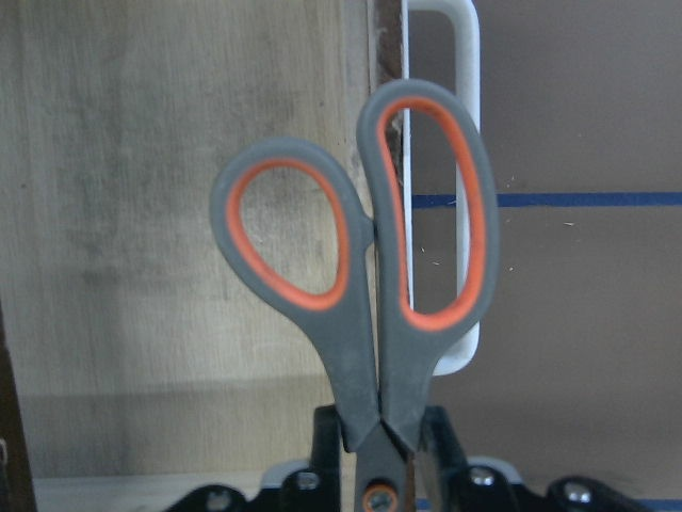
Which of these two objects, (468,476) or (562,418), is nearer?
(468,476)

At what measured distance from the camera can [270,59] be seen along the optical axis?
0.239m

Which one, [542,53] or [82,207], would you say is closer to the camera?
[82,207]

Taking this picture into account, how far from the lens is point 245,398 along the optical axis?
0.868 ft

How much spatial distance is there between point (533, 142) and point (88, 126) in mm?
287

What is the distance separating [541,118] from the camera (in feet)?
1.163

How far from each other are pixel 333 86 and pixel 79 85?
12.3 cm

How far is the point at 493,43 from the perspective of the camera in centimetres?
34.9

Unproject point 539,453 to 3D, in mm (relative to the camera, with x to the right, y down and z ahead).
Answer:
(157, 156, 392)

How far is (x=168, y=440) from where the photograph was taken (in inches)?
10.51

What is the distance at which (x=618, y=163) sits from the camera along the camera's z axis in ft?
1.169

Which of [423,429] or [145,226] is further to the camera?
[145,226]

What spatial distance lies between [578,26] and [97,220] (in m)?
0.335

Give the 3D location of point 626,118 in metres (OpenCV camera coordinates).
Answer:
(0.202, -0.099, 0.351)

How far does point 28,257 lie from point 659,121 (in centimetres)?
40.9

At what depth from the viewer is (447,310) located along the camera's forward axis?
143 mm

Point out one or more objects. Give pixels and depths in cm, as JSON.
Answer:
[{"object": "scissors", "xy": [363, 267], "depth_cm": 13.8}, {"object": "pale drawer floor", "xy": [161, 212], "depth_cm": 24.9}]

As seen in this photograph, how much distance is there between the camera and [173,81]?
24.0 cm
